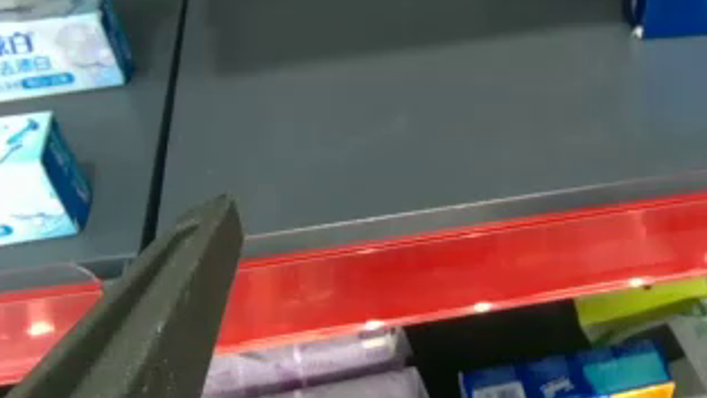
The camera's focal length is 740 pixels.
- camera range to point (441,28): 0.422 m
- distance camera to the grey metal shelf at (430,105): 0.370 m
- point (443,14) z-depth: 0.435 m
